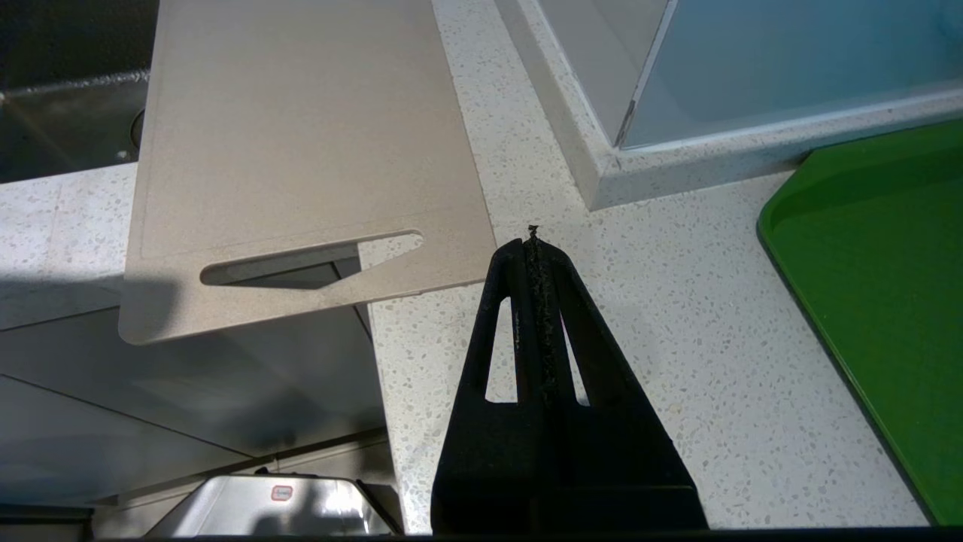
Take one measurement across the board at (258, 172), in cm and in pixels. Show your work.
Physical size ≈ 26.6 cm
Edges: (138, 172), (477, 172)
Size in the image = 477 − 138 = 339 px
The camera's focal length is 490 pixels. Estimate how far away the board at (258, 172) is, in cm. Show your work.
Depth = focal length × physical size ÷ size in the image = 490 × 26.6 ÷ 339 = 38.4 cm
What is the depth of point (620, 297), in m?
0.34
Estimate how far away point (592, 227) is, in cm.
36.5
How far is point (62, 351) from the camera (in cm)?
42.0
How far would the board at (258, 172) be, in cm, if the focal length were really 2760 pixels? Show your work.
Depth = focal length × physical size ÷ size in the image = 2760 × 26.6 ÷ 339 = 216.6 cm
